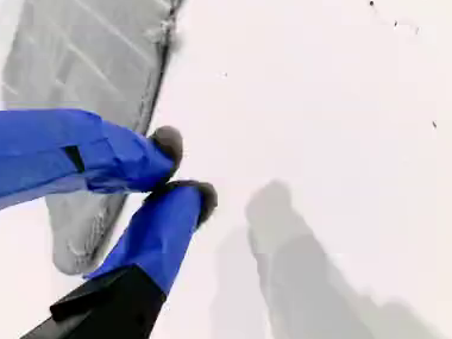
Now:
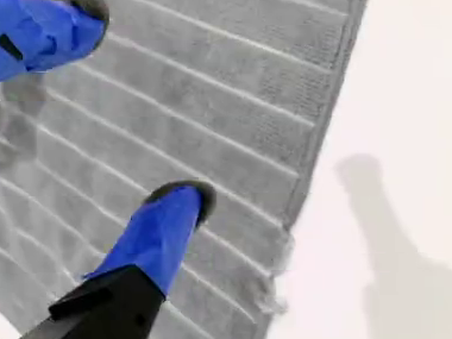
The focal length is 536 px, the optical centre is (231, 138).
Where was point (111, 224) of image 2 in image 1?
[78, 12]
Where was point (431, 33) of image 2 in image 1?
out of view
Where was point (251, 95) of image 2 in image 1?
out of view
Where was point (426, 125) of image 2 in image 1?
out of view
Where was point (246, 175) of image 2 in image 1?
out of view
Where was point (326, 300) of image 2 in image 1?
out of view
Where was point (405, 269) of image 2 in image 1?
out of view
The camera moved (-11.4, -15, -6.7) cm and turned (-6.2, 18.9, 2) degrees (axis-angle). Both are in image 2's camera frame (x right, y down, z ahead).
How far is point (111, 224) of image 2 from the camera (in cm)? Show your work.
Same point in image 1: (78, 12)
Lens distortion: small
Without the rotation = (78, 12) rotated by (6.2, -18.9, -2) degrees = (-159, -70)
Disparity in y = -70 - 224 = -294 px
Pixels from centre = -70 - 138 = -208 px
Depth = (focal length · move down - pixels from centre · move ahead) / disparity = (536 · (-15) - (-208) · (-6.7)) / (-294) = (-8040 - 1393.6) / (-294) = -9433.6 / (-294) = 32.1 cm
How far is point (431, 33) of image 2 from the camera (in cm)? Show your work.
Same point in image 1: out of view, so can't triangulate
Depth ≈ 21.2 cm
